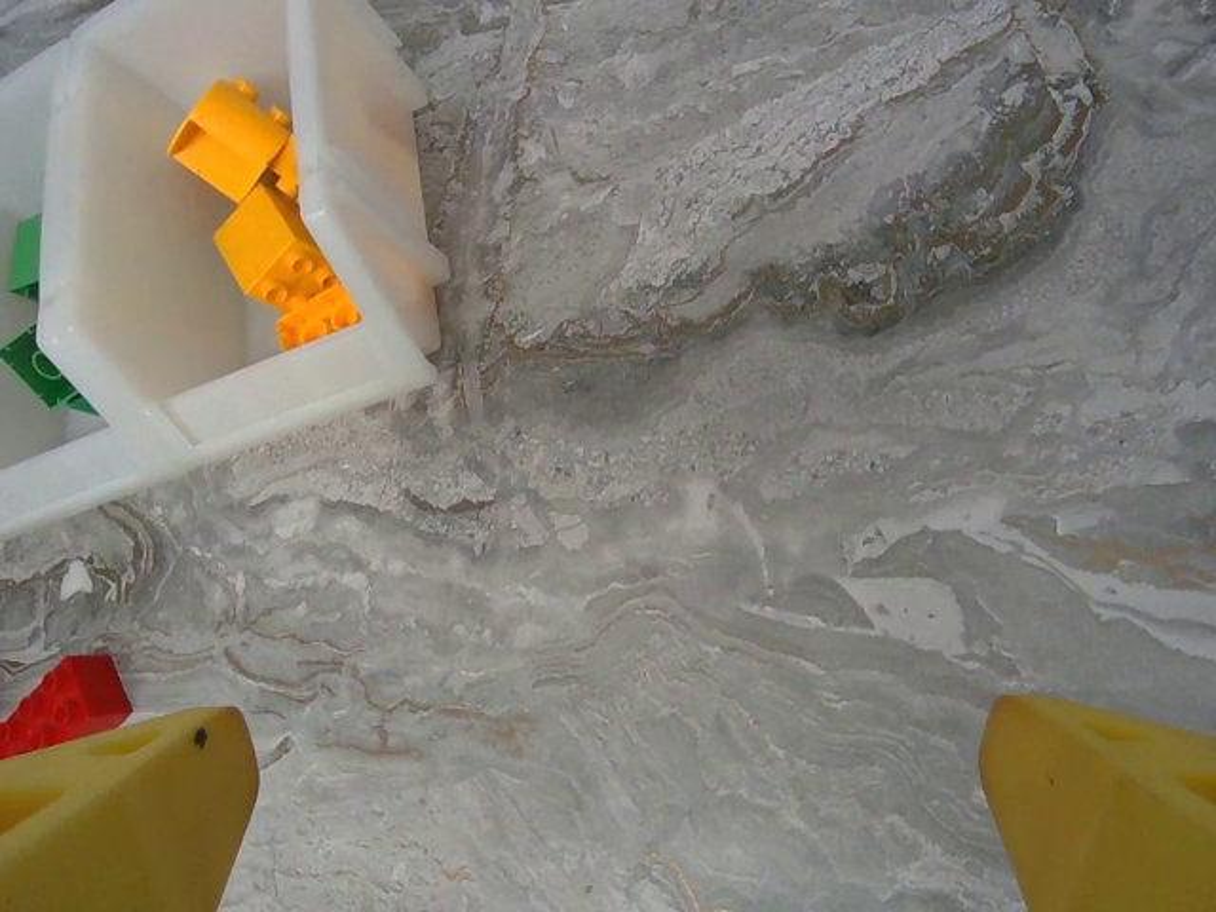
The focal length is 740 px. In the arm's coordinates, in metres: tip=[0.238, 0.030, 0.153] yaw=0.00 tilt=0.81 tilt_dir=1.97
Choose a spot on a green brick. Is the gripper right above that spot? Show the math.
Green brick: pixel (19, 270)
Where the gripper would land: (798, 700)
Error right in the picture ≈ -0.350 m
Error up in the picture ≈ 0.201 m
Picture right, in the arm's axes = (cos(yaw), sin(yaw)) = (cos(0.00), sin(0.00)) = (1.000, 0.000)
Picture up, in the arm's axes = (-sin(yaw), cos(yaw)) = (0.000, 1.000)
Move = error right × picture right + error up × picture up = -0.350 × (1.000, 0.000) + 0.201 × (0.000, 1.000) = (-0.350, 0.201) m
Goal = tip + move = (0.238, 0.030) + (-0.350, 0.201) = (-0.112, 0.231) m
Length of the move = √((-0.350)² + 0.201²) = 0.404 m
Lined up (within 0.02 m)? 0.404 ≥ 0.02, so no
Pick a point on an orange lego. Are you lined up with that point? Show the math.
Orange lego: pixel (272, 255)
Where the gripper would land: (798, 700)
Error right in the picture ≈ -0.184 m
Error up in the picture ≈ 0.169 m
Picture right, in the arm's axes = (cos(yaw), sin(yaw)) = (cos(0.00), sin(0.00)) = (1.000, 0.000)
Picture up, in the arm's axes = (-sin(yaw), cos(yaw)) = (0.000, 1.000)
Move = error right × picture right + error up × picture up = -0.184 × (1.000, 0.000) + 0.169 × (0.000, 1.000) = (-0.184, 0.169) m
Goal = tip + move = (0.238, 0.030) + (-0.184, 0.169) = (0.054, 0.199) m
Length of the move = √((-0.184)² + 0.169²) = 0.250 m
Lined up (within 0.02 m)? 0.250 ≥ 0.02, so no
